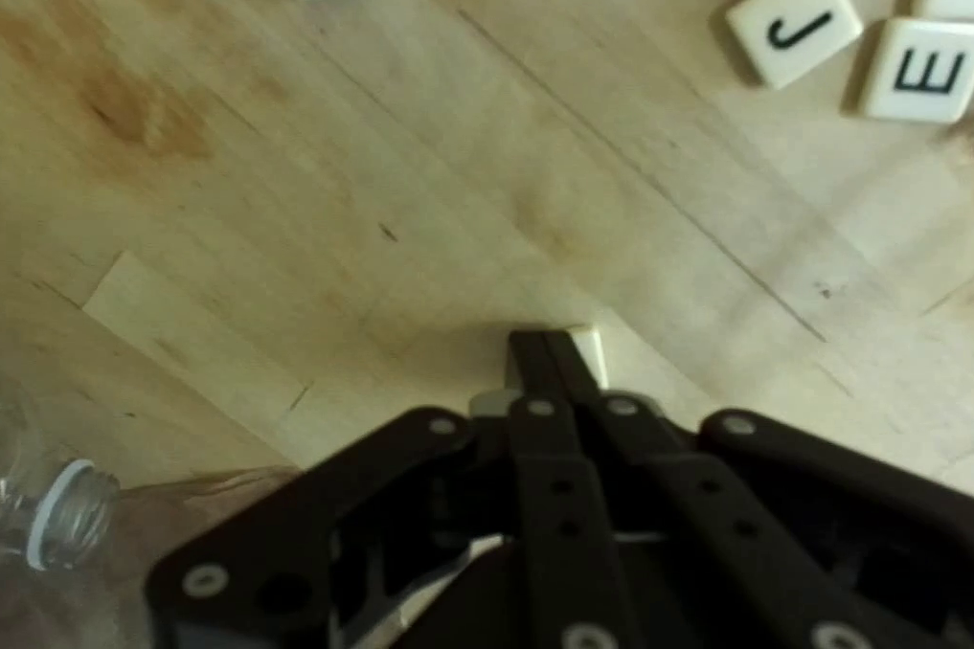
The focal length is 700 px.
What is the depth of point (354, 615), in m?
0.100
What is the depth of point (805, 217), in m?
0.155
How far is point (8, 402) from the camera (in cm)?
20.2
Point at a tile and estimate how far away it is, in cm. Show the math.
Location: (929, 58)
Opposite edges: (923, 120), (932, 22)
Size in the image = √((932 - 923)² + (120 - 22)²) = 98 px
Physical size ≈ 1.8 cm
Depth = focal length × physical size / size in the image = 700 × 1.8 / 98 = 12.9 cm
